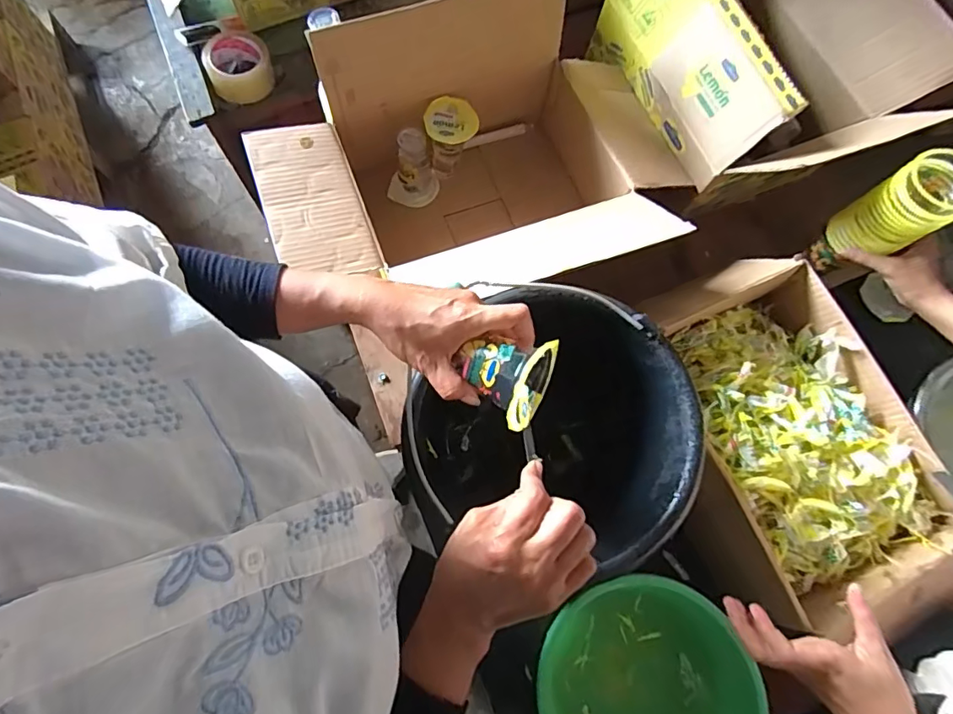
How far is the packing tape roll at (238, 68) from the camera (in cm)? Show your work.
Edges: (203, 68), (273, 68)
Actual span ~ 11.2 cm
Apparent span = 273 - 203 = 70 px
Focal length ~ 510 px
Distance from the camera = focal length * actual span / apparent span = 510 * 11.2 / 70 = 81.6 cm
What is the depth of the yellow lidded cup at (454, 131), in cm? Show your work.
Edges: (445, 95), (445, 177)
Actual span ~ 12.2 cm
Apparent span = 177 - 95 = 82 px
Distance from the camera = focal length * actual span / apparent span = 510 * 12.2 / 82 = 75.9 cm
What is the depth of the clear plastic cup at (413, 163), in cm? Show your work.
Edges: (421, 130), (407, 207)
Actual span ~ 11.5 cm
Apparent span = sqrt((421 - 407)**2 + (207 - 130)**2) = 78 px
Distance from the camera = focal length * actual span / apparent span = 510 * 11.5 / 78 = 75.2 cm
